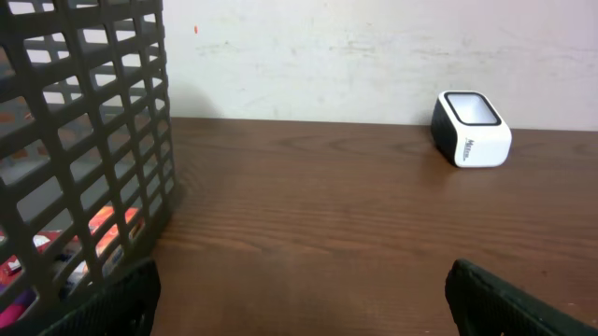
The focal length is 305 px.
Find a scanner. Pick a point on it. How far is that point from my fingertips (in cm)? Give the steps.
Where the fingertips would meet: at (298, 276), depth ≈ 9.5 cm
Scanner: at (472, 130), depth ≈ 44.6 cm
Forward = object depth − fingertip depth = 44.6 − 9.5 = 35.1 cm
Right of the fingertips ≈ 25.4 cm
Down from the fingertips ≈ -9.1 cm
Distance = √(forward² + right² + down²) = √(35.1² + 25.4² + (-9.1)²) = 44.3 cm
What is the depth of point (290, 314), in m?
0.260
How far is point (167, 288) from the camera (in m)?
0.278
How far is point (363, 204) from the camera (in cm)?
38.9
